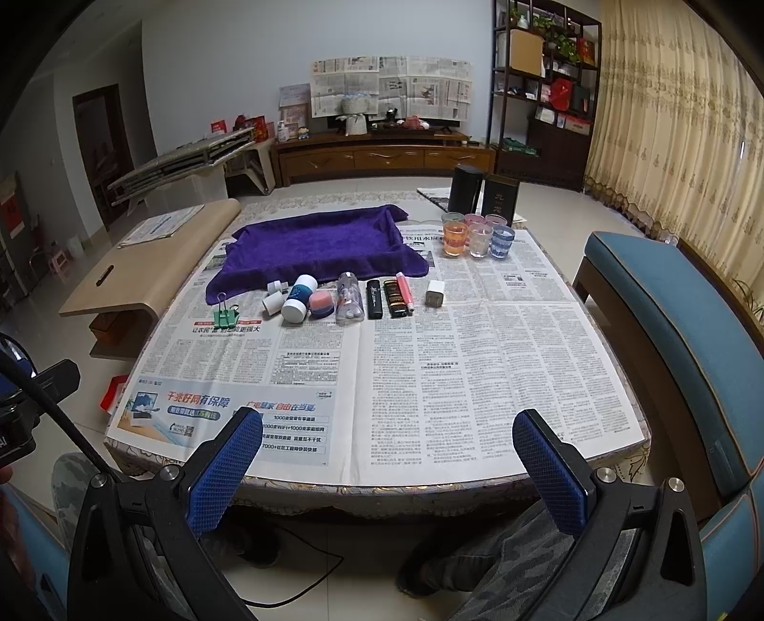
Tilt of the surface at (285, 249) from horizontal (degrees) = 0°
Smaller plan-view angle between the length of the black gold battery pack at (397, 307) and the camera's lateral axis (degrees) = 79°
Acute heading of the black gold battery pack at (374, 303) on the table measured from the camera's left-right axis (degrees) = 85°
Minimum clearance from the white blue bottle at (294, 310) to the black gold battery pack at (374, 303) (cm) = 8 centimetres
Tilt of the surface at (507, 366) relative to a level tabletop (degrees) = 0°
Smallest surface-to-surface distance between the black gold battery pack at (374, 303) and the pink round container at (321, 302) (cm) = 5 centimetres
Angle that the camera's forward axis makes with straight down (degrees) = 48°
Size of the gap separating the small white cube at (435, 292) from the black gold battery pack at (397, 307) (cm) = 3 centimetres
